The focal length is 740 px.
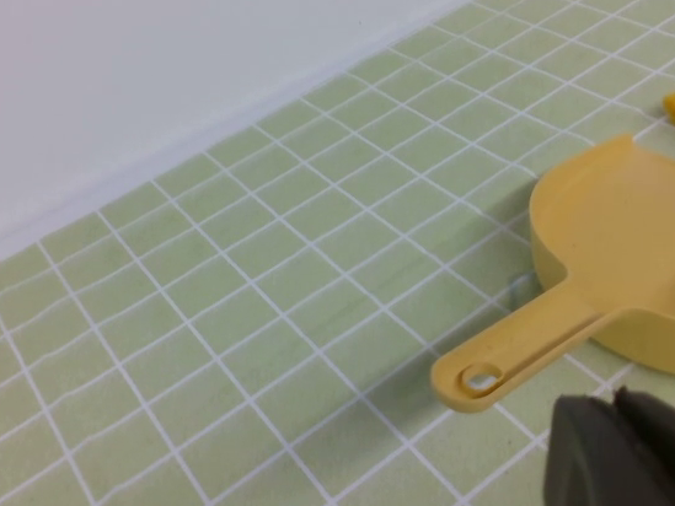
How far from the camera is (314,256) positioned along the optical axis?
569mm

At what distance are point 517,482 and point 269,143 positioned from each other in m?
0.41

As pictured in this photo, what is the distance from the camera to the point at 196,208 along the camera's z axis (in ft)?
2.13

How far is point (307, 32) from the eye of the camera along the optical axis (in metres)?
0.75

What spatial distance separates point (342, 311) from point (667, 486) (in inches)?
17.20

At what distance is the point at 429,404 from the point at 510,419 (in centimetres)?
4.7

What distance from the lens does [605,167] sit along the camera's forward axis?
0.54 m

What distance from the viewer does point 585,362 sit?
1.420 ft

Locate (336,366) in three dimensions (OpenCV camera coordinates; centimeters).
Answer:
(-0.1, 7.5, 48.4)

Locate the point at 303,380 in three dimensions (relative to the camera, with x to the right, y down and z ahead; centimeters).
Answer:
(-2.2, 8.3, 48.2)

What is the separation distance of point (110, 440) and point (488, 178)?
0.33 metres

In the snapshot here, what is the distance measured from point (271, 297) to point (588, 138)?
0.27 metres

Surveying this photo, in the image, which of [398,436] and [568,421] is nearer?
[568,421]

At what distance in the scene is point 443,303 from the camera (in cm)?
49.4

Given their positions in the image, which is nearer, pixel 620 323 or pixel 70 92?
pixel 620 323

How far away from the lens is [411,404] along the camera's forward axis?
1.456 feet

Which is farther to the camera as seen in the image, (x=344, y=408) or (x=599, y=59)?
(x=599, y=59)

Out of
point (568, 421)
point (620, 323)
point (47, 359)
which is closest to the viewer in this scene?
point (568, 421)

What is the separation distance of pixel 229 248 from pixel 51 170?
0.664 feet

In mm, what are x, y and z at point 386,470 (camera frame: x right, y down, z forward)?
(27, 122, 414)

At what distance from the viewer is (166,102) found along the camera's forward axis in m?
0.70

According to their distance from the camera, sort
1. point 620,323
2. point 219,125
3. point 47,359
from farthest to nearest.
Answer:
point 219,125 > point 47,359 > point 620,323

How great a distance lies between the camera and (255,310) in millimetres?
539
